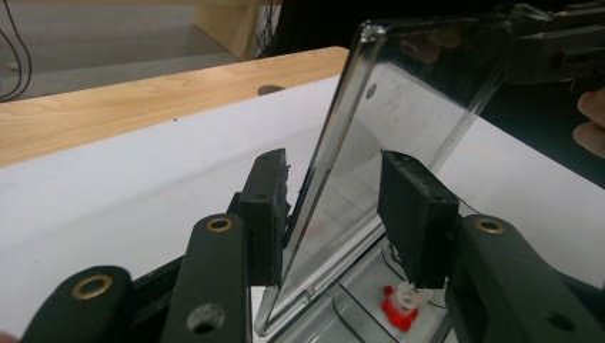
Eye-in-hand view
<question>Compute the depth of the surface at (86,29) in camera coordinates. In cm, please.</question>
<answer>around 162.4 cm</answer>
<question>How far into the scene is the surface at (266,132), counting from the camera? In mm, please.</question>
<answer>around 303 mm</answer>
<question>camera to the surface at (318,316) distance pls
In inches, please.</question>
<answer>around 7.4 in</answer>
